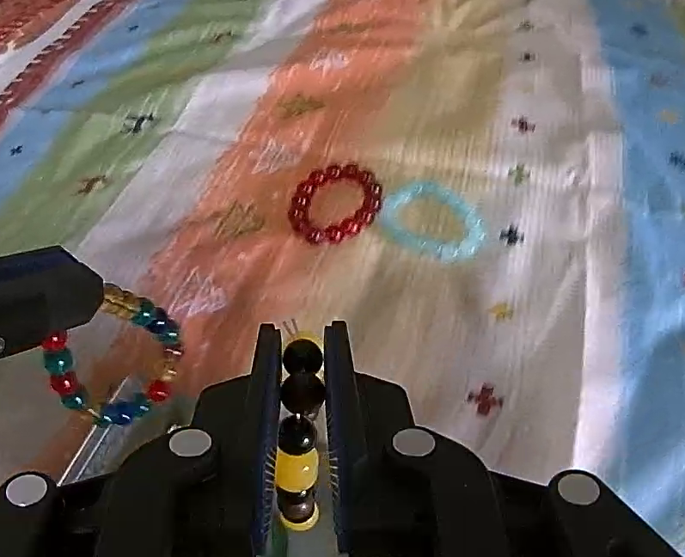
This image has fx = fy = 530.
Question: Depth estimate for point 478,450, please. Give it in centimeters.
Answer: about 26.4 centimeters

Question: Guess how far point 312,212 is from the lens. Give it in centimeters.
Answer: about 37.3 centimeters

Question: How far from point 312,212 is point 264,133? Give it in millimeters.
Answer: about 102 millimeters

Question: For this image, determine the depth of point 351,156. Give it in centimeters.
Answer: about 40.2 centimeters

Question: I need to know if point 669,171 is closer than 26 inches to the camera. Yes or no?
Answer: yes

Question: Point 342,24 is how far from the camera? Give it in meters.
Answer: about 0.520 meters

